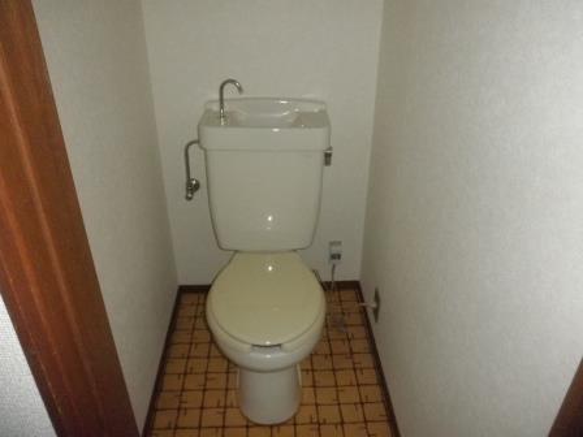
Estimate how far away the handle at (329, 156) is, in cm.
169.3
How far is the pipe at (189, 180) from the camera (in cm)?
180.1
